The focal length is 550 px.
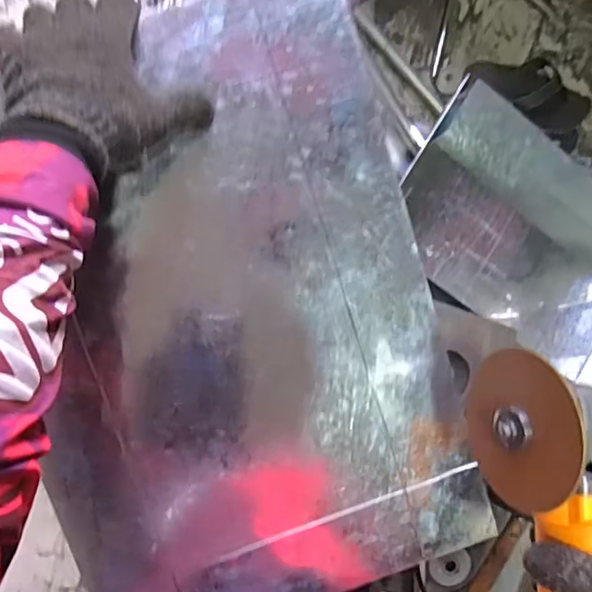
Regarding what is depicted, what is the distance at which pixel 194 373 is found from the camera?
1.470ft

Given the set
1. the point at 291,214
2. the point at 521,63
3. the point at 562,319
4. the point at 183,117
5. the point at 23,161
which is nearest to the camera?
the point at 23,161

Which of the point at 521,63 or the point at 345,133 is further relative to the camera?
the point at 521,63

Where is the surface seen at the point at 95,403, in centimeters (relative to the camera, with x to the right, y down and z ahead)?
(-16.6, 8.9, 43.0)

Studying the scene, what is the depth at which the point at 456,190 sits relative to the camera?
0.761 m

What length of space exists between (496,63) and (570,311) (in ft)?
2.596

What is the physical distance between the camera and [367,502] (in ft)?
1.523

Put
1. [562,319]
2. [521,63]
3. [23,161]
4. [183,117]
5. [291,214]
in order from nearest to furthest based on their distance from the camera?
[23,161]
[183,117]
[291,214]
[562,319]
[521,63]

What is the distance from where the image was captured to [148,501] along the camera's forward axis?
430 millimetres

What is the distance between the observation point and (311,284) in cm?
46.5

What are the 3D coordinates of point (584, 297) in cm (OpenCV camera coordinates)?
(40.9, 1.1, 83.1)

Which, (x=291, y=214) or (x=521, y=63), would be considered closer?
(x=291, y=214)

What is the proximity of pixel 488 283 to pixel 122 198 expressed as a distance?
51.5 cm

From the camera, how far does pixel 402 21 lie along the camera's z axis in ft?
4.409

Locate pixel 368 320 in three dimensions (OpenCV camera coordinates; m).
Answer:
(0.060, 0.024, 0.474)

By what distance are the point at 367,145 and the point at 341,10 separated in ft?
0.331

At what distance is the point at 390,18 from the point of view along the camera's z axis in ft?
4.390

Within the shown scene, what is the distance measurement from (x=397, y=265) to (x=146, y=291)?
21.0 cm

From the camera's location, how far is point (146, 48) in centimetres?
44.9

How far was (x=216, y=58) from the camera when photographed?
1.506 ft

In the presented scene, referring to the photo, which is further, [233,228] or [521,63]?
[521,63]

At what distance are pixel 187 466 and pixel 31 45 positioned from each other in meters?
0.322

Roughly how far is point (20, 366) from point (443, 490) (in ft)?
1.233
